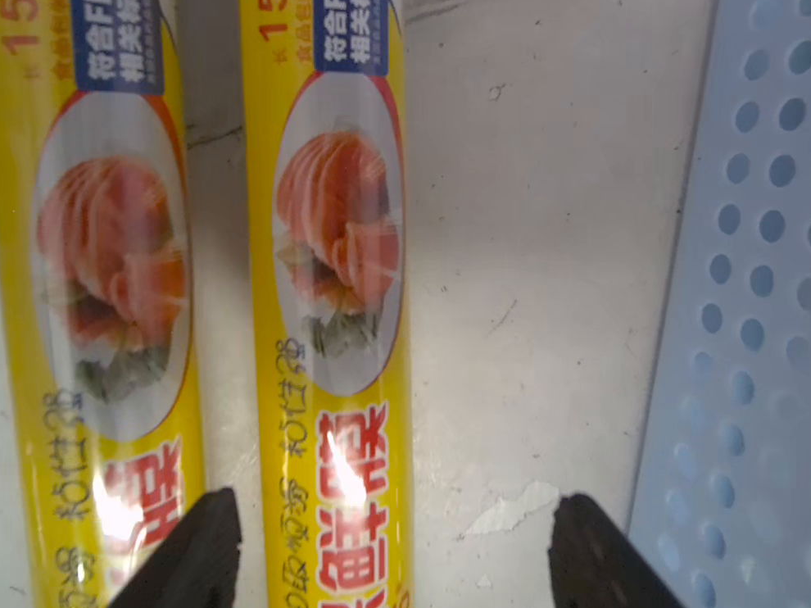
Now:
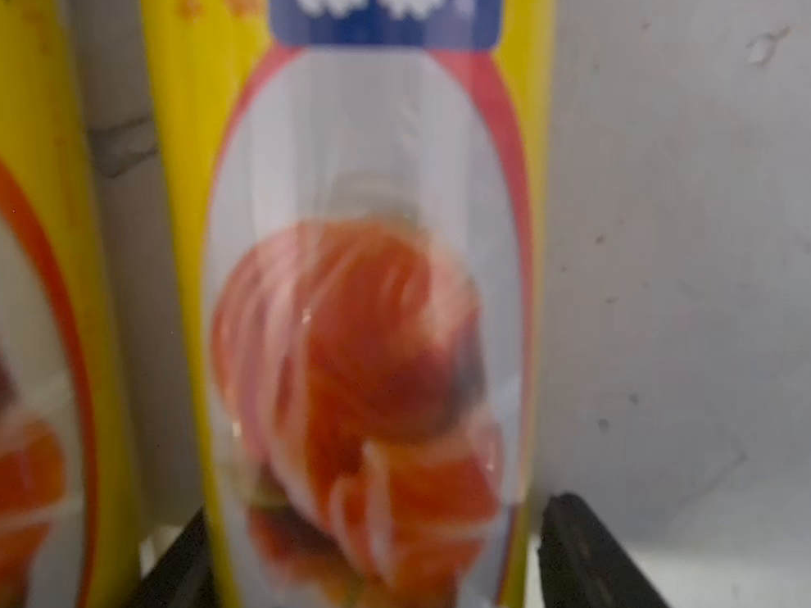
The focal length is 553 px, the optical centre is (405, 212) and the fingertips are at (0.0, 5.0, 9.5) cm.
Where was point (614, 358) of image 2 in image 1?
[446, 250]
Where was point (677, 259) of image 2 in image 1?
[468, 194]
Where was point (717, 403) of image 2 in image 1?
[497, 272]
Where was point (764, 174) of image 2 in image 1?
[501, 150]
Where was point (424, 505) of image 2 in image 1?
[369, 253]
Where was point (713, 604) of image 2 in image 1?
[512, 397]
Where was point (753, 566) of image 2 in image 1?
[528, 369]
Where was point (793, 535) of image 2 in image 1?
[545, 347]
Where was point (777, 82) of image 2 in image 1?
[502, 107]
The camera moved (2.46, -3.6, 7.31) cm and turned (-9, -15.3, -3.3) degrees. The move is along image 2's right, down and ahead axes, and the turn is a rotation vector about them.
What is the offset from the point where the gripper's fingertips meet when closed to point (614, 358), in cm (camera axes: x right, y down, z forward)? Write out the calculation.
Same point in image 1: (446, 250)
Lens distortion: small
With the camera's turn undone = (446, 250) rotated by (9, 15.3, 3.3) degrees = (602, 169)
Parallax in y = 169 - 358 = -189 px
Pixels from centre = 169 - 212 = -43 px
Depth = (focal length * move down - pixels from centre * move ahead) / parallax = (553 * (-3.6) - (-43) * 7.31) / (-189) = (-1990.8 - (-314.33)) / (-189) = -1676.47 / (-189) = 8.9 cm
Right of the camera ~ 3.4 cm
Down from the camera ~ 2.2 cm
From the fingertips = (right, down, depth) - fingertips = (3.4, 2.2, 8.9) - (0.0, 5.0, 9.5) = (3.4, -2.8, -0.6) cm
Between the fingers? no
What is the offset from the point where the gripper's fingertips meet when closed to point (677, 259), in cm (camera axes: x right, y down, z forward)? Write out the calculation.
Same point in image 1: (468, 194)
Lens distortion: small
With the camera's turn undone = (468, 194) rotated by (9, 15.3, 3.3) degrees = (633, 109)
Parallax in y = 109 - 259 = -150 px
Pixels from centre = 109 - 212 = -103 px
Depth = (focal length * move down - pixels from centre * move ahead) / parallax = (553 * (-3.6) - (-103) * 7.31) / (-150) = (-1990.8 - (-752.93)) / (-150) = -1237.87 / (-150) = 8.3 cm
Right of the camera = (x - centre x) * depth / focal length = (677 - 405) * 8.3 / 553 = 4.1 cm
Down from the camera = (y - centre y) * depth / focal length = (259 - 212) * 8.3 / 553 = 0.7 cm
From the fingertips = (right, down, depth) - fingertips = (4.1, 0.7, 8.3) - (0.0, 5.0, 9.5) = (4.1, -4.3, -1.2) cm
Between the fingers? no
